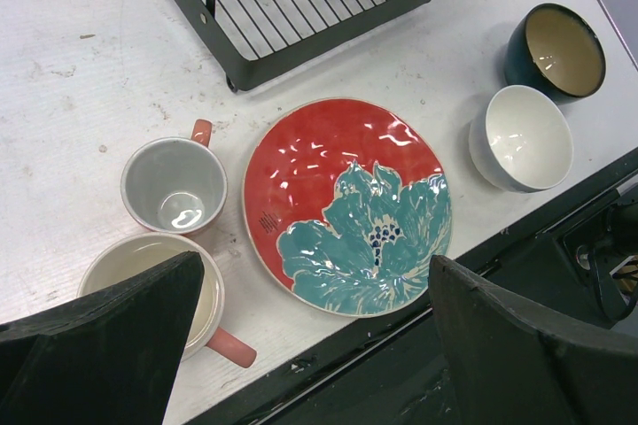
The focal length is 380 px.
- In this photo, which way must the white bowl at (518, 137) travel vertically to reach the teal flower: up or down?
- down
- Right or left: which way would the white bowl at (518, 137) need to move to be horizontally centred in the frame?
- left
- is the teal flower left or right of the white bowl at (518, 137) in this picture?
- left
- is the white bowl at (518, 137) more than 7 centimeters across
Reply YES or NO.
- YES
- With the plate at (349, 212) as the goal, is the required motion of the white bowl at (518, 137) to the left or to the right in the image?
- left
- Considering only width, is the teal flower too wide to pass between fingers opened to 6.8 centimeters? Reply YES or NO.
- YES
